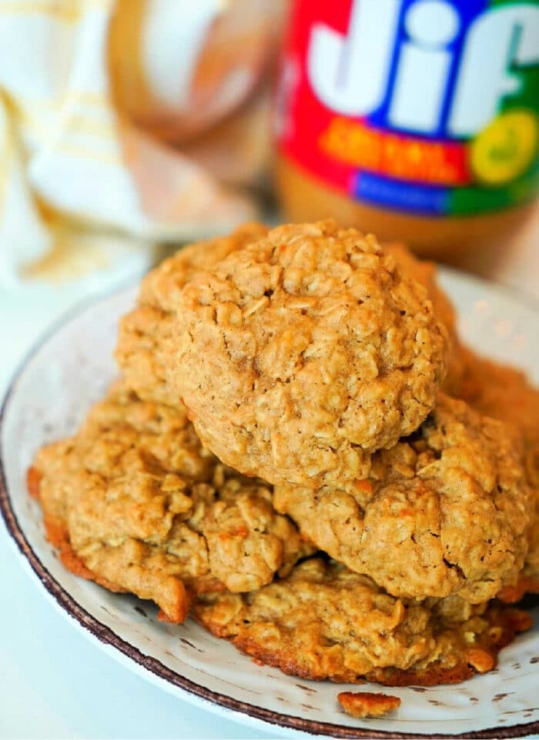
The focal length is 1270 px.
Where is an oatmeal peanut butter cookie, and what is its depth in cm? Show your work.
Position in the image: (359, 630)
Edge pixels: (193, 609), (526, 628)
Apparent span = sqrt((526 - 193)**2 + (628 - 609)**2) = 334 px
Real span ~ 7.9 cm
Distance from the camera = focal length * real span / apparent span = 1270 * 7.9 / 334 = 30.0 cm
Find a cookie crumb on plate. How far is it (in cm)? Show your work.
Position in the image: (367, 703)
Edge pixels: (339, 702), (400, 705)
Apparent span = sqrt((400 - 339)**2 + (705 - 702)**2) = 61 px
Real span ~ 1.4 cm
Distance from the camera = focal length * real span / apparent span = 1270 * 1.4 / 61 = 29.1 cm
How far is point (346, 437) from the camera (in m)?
0.282
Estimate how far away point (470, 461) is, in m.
0.301
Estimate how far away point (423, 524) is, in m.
0.293
